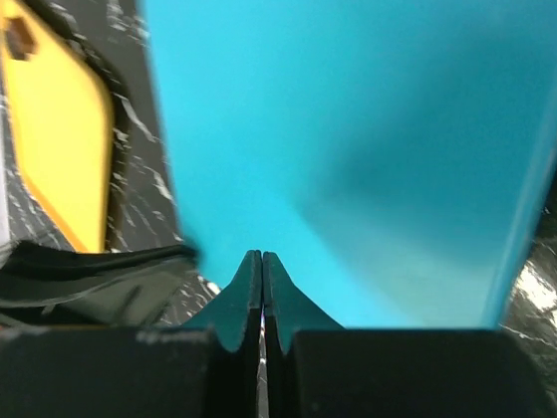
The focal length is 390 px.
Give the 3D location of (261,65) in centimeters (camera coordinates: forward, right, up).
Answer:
(15.6, -0.7, 5.8)

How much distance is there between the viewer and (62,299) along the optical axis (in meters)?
0.221

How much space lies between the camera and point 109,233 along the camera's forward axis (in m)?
0.498

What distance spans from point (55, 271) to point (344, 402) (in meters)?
0.259

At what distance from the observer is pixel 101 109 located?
36.1 centimetres

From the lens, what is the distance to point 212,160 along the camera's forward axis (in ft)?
0.655

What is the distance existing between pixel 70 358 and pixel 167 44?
18.3cm

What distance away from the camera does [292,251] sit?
0.626 ft

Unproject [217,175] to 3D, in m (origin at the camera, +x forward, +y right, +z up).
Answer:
(0.202, -0.032, 0.017)

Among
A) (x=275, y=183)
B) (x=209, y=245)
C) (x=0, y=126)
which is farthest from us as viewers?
(x=0, y=126)

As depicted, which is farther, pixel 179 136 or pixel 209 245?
pixel 209 245

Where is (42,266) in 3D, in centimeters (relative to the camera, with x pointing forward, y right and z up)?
(24.0, -14.9, -3.6)

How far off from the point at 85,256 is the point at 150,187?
142 millimetres

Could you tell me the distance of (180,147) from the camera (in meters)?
0.213

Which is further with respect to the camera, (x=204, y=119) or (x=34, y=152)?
(x=34, y=152)

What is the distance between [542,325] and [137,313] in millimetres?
225

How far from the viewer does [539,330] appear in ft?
0.648

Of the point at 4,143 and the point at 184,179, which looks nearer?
the point at 184,179

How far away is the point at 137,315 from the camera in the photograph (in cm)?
24.3

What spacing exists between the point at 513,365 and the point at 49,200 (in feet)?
2.220

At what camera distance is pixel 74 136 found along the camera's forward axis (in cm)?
44.7

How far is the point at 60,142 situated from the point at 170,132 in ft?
1.135

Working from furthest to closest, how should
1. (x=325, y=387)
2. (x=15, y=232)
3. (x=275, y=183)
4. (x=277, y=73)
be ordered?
(x=15, y=232), (x=275, y=183), (x=277, y=73), (x=325, y=387)
